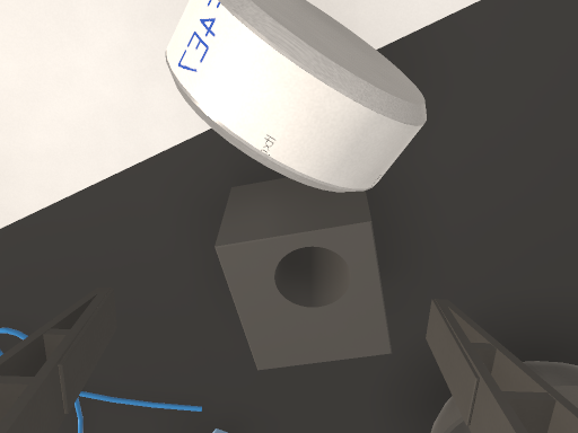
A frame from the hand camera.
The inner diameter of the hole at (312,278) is 1.2 in.
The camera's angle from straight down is 31 degrees.
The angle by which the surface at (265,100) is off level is 13 degrees.
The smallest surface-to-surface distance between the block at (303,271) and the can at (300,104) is 0.7 in.
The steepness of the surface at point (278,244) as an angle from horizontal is 1 degree.
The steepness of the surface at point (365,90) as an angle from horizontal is 48 degrees.
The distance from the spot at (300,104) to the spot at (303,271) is 4.5 in.
